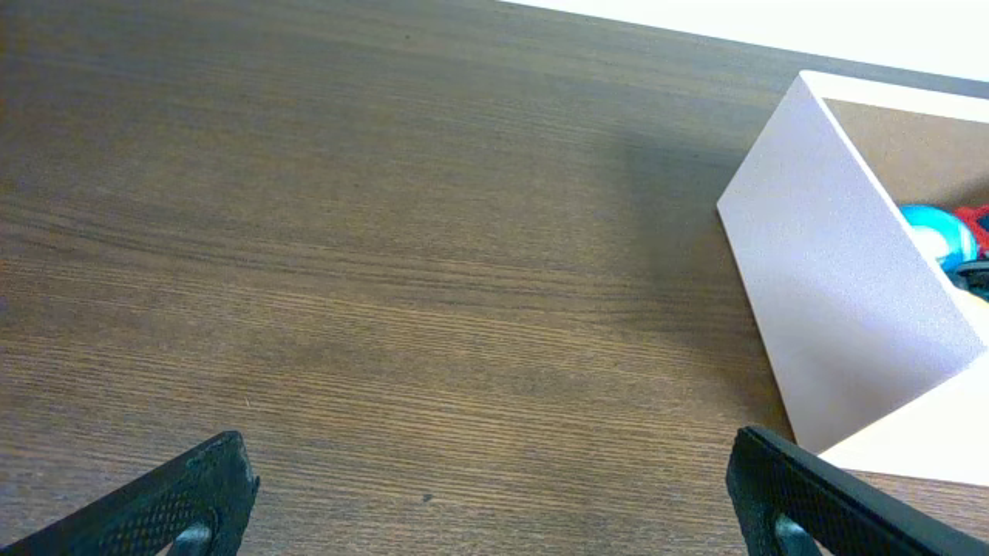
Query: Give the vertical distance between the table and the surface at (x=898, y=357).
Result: It's 7.5cm up.
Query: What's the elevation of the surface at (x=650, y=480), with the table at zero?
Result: It's 0.0cm up.
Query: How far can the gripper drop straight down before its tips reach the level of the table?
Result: The tips are 12.6cm up.
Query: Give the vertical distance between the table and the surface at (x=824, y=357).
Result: Its height is 4.0cm.
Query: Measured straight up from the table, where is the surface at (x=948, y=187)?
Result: Its height is 4.9cm.
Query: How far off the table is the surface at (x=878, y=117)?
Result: Its height is 8.8cm.
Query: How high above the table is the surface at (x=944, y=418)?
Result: It's 6.1cm up.
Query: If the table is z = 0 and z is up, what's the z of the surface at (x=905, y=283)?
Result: Its height is 9.4cm.
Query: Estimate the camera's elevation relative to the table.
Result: It's 22.0cm up.
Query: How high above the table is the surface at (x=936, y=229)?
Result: Its height is 6.2cm.
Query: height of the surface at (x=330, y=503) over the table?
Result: It's 0.0cm up.
